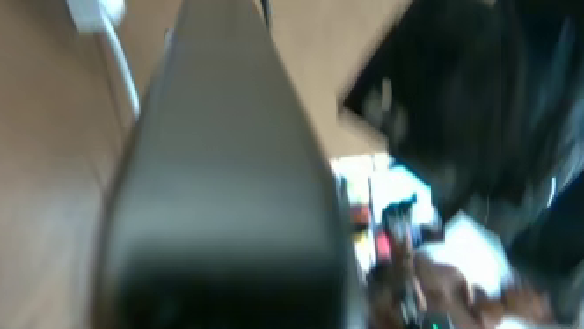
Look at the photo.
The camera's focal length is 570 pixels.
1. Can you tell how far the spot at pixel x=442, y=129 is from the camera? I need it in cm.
approximately 20.7 cm
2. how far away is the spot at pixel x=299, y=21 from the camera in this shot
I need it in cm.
approximately 83.6 cm
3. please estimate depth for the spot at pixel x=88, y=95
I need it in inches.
approximately 16.4 in
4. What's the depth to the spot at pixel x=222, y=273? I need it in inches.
approximately 1.6 in
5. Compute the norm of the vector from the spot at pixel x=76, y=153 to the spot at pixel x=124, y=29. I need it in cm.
approximately 16.0 cm
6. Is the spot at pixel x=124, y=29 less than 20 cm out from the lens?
no
